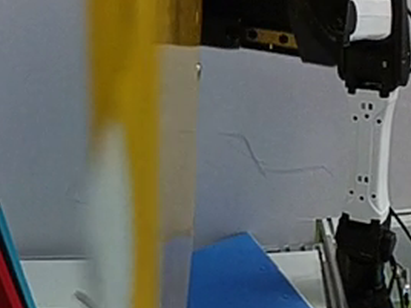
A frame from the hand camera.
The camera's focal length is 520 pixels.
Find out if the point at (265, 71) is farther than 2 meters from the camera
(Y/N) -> N
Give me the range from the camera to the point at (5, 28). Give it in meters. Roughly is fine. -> 0.85 meters
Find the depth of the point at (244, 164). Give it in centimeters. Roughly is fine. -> 95 centimeters
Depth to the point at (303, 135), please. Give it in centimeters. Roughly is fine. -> 92 centimeters
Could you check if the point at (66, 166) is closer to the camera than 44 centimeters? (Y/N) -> N
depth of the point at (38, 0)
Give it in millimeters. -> 830 millimeters
